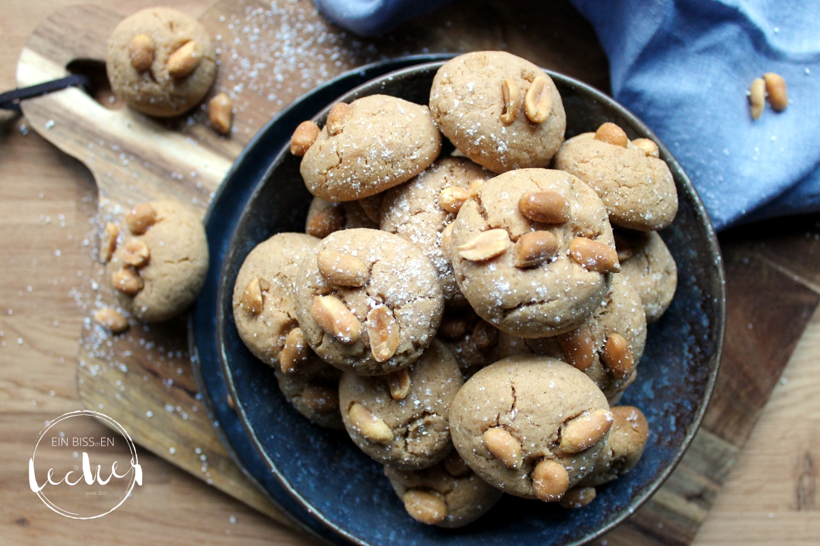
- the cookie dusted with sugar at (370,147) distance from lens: 0.245 meters
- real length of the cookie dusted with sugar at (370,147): 0.047 meters
